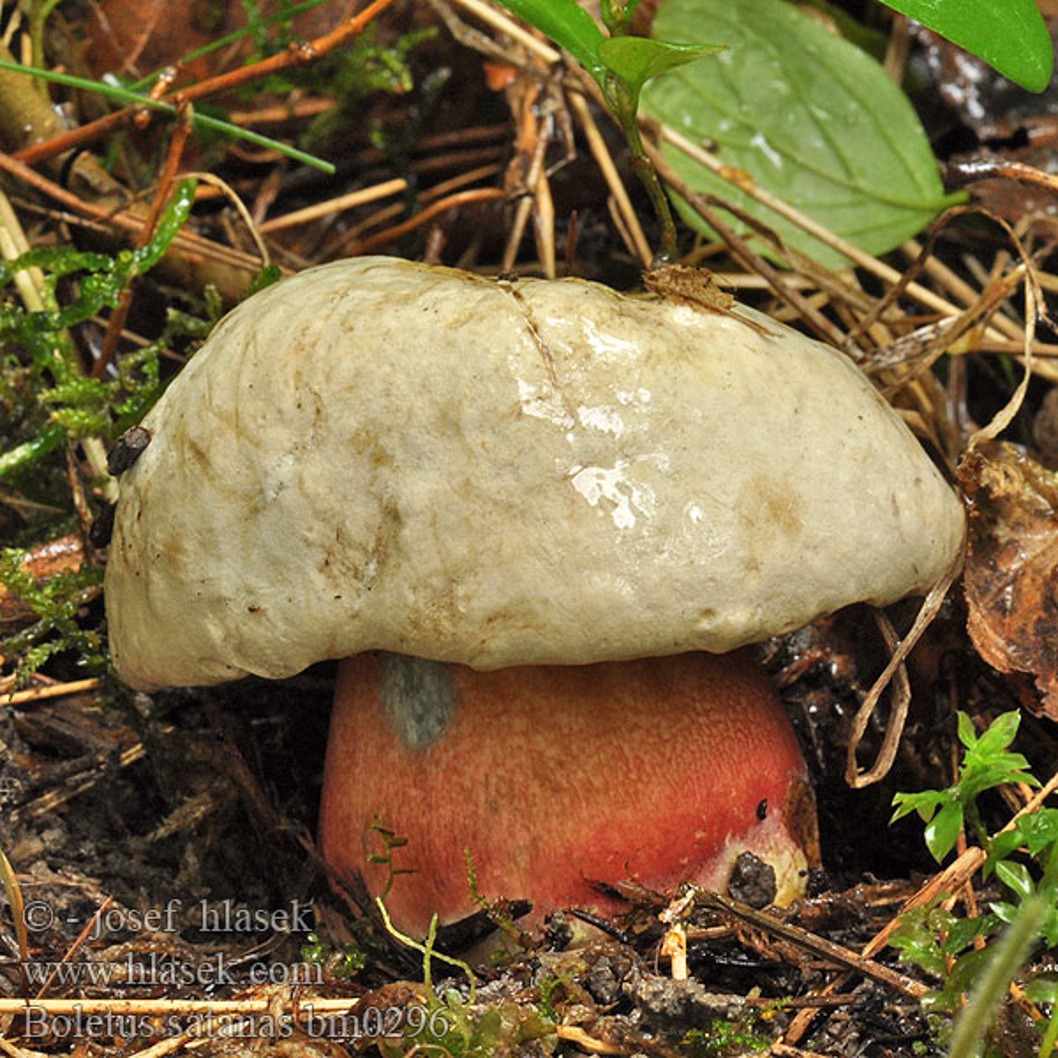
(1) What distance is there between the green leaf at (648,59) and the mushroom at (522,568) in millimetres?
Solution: 82
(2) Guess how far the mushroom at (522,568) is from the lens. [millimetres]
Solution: 245
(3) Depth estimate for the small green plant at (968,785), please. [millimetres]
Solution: 260
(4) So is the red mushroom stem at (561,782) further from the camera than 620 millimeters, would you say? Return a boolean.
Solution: false
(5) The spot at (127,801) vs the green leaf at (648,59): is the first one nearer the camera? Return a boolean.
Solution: false
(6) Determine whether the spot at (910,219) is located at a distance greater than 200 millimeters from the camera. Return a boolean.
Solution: true
